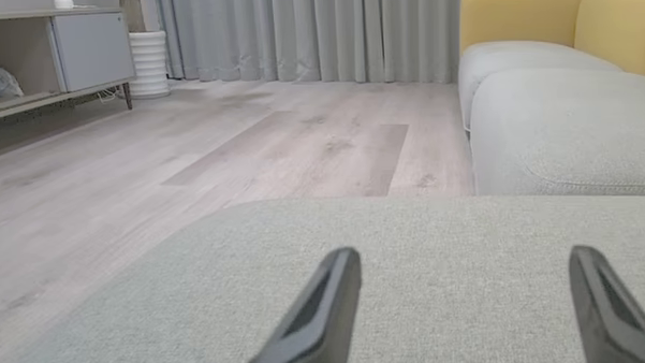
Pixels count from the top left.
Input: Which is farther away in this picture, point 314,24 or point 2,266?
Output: Point 314,24.
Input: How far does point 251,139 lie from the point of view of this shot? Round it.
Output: 8 ft.
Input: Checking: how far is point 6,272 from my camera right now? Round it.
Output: 4 ft.
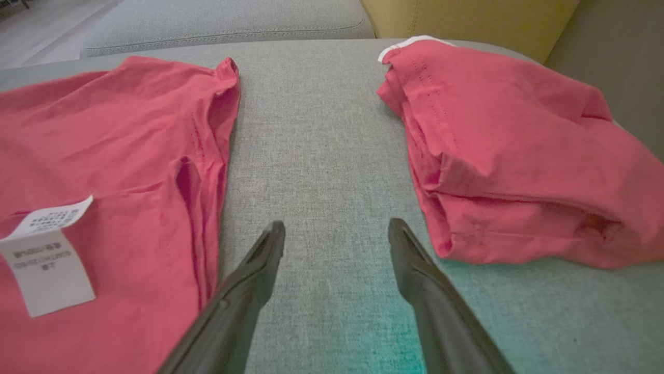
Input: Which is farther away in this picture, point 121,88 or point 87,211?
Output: Point 121,88.
